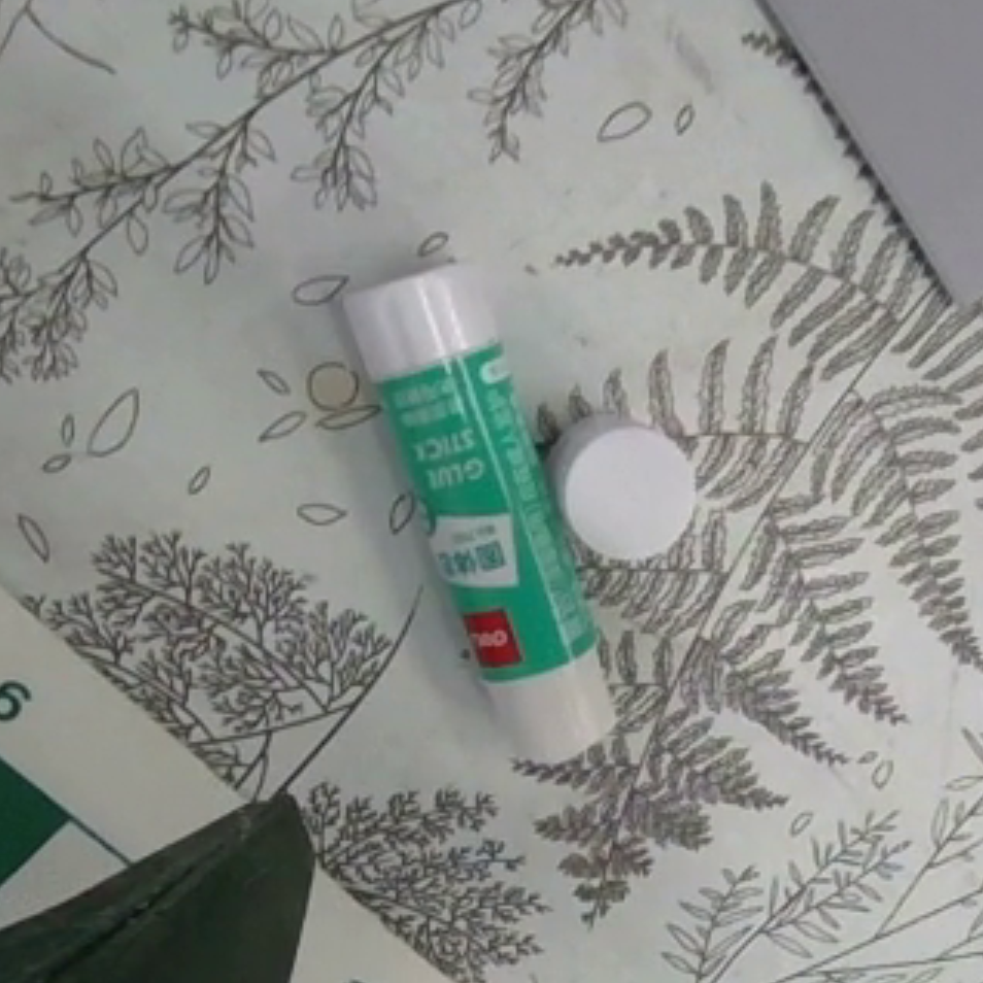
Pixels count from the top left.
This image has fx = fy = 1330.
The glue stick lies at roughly 182 mm from the camera.
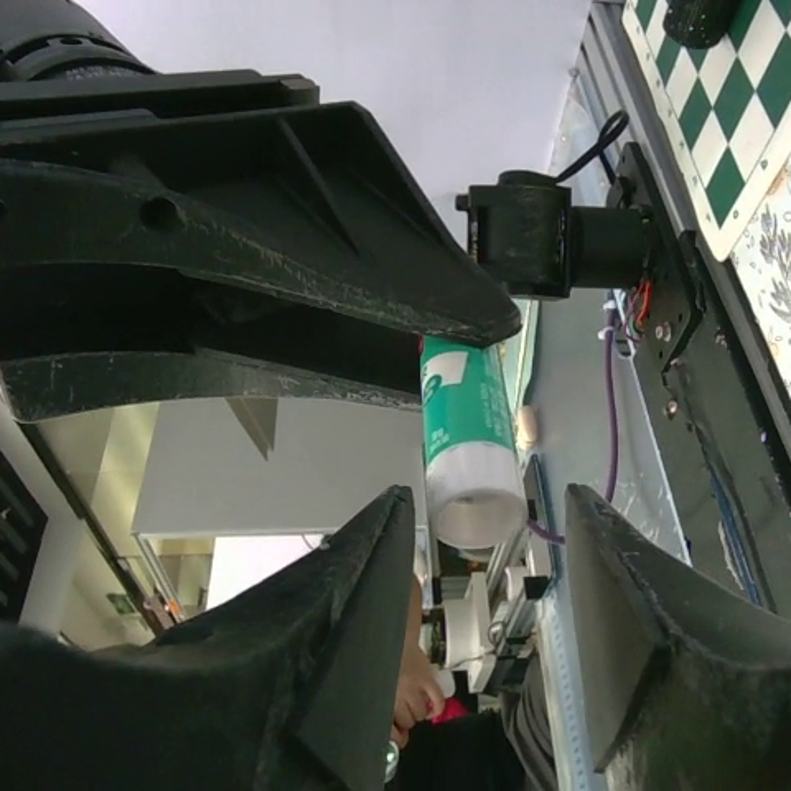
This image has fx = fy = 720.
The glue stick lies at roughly 136 mm from the camera.
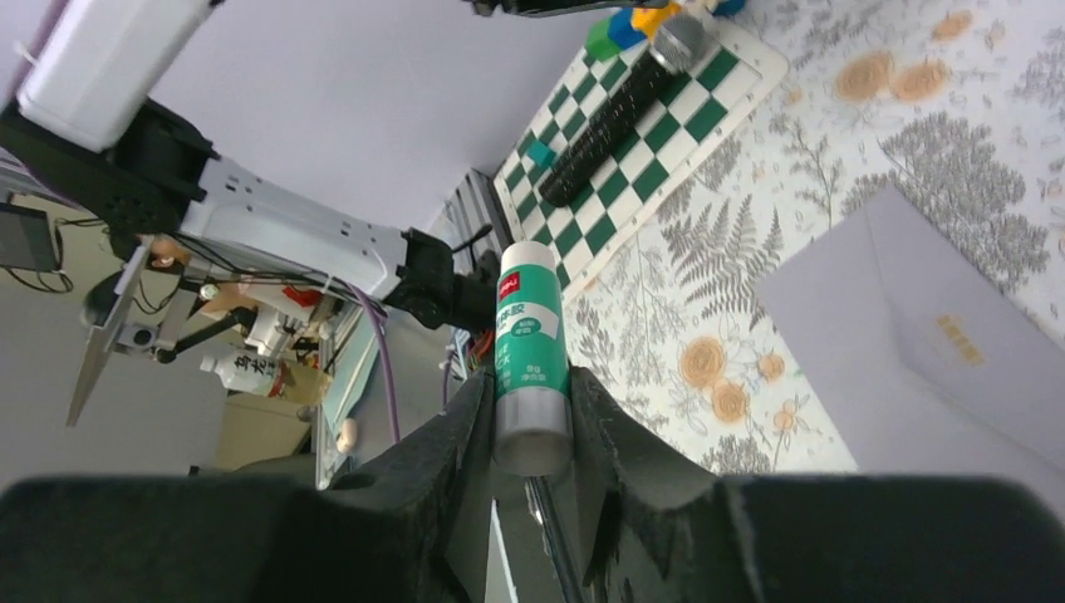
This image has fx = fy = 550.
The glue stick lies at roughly 120 mm from the camera.
